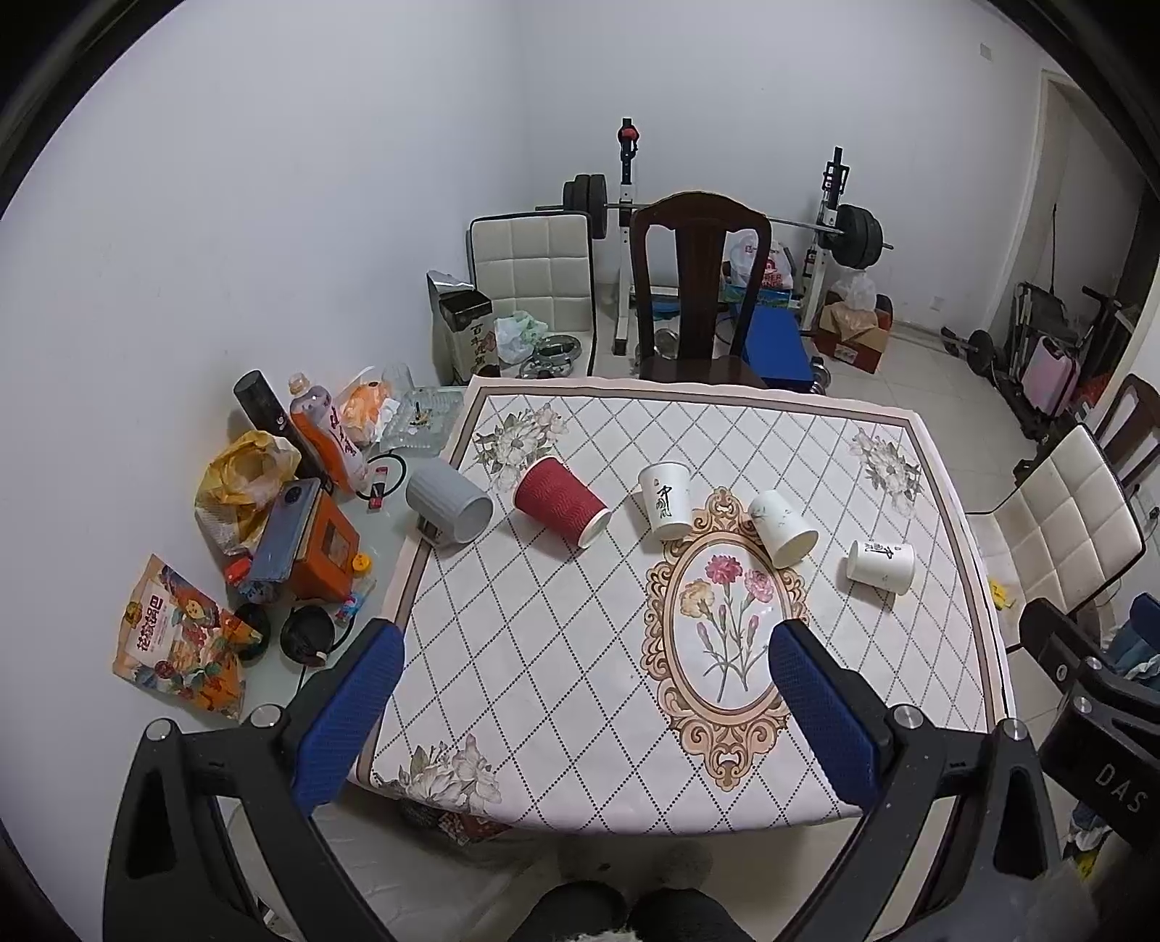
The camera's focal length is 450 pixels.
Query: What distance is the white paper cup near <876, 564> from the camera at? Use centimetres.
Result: Estimated at 48.7 cm.
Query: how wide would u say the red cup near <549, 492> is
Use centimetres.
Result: 7.1 cm or so.
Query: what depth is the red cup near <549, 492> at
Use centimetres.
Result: Approximately 56.1 cm.
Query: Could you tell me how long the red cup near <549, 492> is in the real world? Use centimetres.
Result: It's about 12.2 cm long.
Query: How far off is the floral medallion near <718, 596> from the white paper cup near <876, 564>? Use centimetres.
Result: ~22.1 cm
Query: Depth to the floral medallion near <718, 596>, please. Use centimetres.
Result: Around 53.7 cm.
